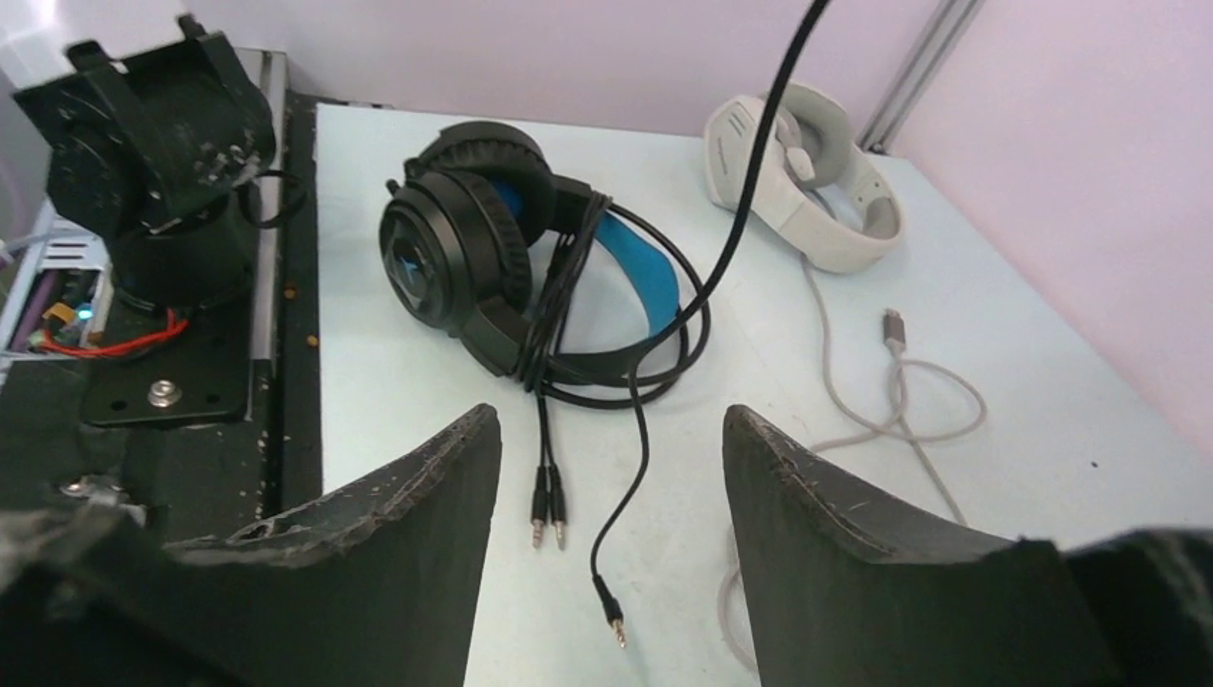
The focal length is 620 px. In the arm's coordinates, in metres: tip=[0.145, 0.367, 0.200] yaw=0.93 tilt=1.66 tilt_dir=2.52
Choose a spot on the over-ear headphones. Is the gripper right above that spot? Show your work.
Over-ear headphones: at (482, 196)
Going straight down, the gripper lands at: (506, 666)
Gap right in the image ≈ -0.053 m
Gap up in the image ≈ 0.213 m
Image right, in the arm's axes = (cos(yaw), sin(yaw)) = (cos(0.93), sin(0.93)) = (0.598, 0.802)
Image up, in the arm's axes = (-sin(yaw), cos(yaw)) = (-0.802, 0.598)
Move = gap right × image right + gap up × image up = -0.053 × (0.598, 0.802) + 0.213 × (-0.802, 0.598) = (-0.203, 0.085) m
New position = tip + move = (0.145, 0.367) + (-0.203, 0.085) = (-0.058, 0.452) m
Length of the move = √((-0.203)² + 0.085²) = 0.220 m
Lined up (within 0.02 m)? 0.220 ≥ 0.02, so no
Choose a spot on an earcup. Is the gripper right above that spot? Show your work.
Earcup: at (507, 235)
Going straight down, the gripper lands at: (506, 666)
Gap right in the image ≈ -0.036 m
Gap up in the image ≈ 0.197 m
Image right, in the arm's axes = (cos(yaw), sin(yaw)) = (cos(0.93), sin(0.93)) = (0.598, 0.802)
Image up, in the arm's axes = (-sin(yaw), cos(yaw)) = (-0.802, 0.598)
Move = gap right × image right + gap up × image up = -0.036 × (0.598, 0.802) + 0.197 × (-0.802, 0.598) = (-0.180, 0.089) m
New position = tip + move = (0.145, 0.367) + (-0.180, 0.089) = (-0.035, 0.456) m
Length of the move = √((-0.180)² + 0.089²) = 0.201 m
Lined up (within 0.02 m)? 0.201 ≥ 0.02, so no
